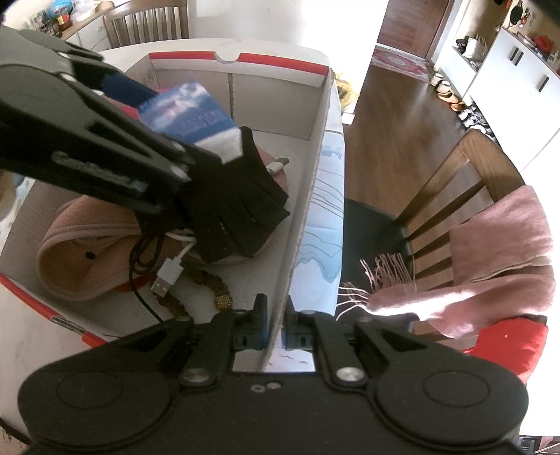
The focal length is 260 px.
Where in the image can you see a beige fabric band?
[81, 252]

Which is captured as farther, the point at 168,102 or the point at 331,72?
the point at 331,72

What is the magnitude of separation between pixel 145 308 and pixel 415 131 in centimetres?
181.0

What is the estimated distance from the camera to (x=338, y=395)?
5.0 centimetres

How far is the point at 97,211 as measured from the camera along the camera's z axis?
15.4 centimetres

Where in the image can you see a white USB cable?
(168, 277)

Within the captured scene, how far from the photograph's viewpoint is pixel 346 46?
0.929 m

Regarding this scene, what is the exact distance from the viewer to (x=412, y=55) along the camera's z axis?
2.033m

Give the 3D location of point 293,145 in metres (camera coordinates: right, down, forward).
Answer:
(0.021, -0.109, 0.290)

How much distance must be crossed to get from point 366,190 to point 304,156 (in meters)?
0.997

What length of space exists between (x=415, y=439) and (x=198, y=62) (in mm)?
312

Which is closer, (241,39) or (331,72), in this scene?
(331,72)

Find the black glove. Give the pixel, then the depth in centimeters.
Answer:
(238, 207), 19.1 centimeters

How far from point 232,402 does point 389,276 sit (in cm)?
56.6

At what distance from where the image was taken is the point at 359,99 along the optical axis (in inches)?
60.30

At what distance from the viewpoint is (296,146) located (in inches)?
11.41

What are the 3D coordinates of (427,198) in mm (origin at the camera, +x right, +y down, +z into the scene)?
(349, -94, 523)

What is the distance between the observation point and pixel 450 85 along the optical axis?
5.474ft

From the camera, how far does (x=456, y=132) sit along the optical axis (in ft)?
5.011

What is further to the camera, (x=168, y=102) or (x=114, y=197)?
(x=168, y=102)
